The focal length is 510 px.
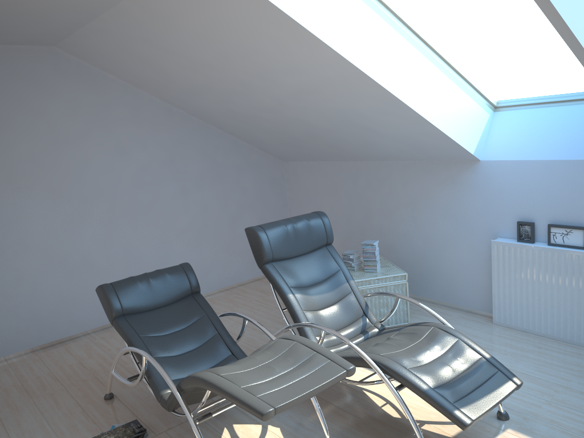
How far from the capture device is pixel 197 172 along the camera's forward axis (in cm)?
603

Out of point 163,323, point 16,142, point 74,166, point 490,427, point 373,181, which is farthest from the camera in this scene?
point 373,181

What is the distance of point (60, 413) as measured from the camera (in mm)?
3812

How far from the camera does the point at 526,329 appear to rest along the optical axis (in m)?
4.45

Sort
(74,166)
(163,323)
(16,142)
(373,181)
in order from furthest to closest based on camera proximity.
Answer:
(373,181)
(74,166)
(16,142)
(163,323)

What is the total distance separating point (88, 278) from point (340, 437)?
10.9 feet

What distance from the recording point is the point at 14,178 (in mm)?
4803

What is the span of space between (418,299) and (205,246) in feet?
8.50

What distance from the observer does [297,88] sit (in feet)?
13.8

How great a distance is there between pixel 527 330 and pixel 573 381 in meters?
0.86

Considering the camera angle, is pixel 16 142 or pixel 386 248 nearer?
pixel 16 142

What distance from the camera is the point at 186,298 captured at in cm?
398

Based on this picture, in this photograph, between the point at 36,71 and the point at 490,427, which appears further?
the point at 36,71

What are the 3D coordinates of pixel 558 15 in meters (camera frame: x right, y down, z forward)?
(1.27, -0.97, 2.41)

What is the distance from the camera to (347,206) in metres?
6.07

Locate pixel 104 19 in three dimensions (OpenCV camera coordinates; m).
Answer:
(-1.47, -1.56, 3.96)

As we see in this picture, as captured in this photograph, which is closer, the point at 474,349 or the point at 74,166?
the point at 474,349

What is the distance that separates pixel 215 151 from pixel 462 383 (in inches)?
163

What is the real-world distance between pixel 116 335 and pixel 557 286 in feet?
13.8

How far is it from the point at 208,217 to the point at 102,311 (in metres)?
1.62

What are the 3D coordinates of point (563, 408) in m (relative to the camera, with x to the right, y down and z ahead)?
(1.78, 1.24, 3.31)

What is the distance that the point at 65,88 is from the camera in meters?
5.03

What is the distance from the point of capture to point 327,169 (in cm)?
621
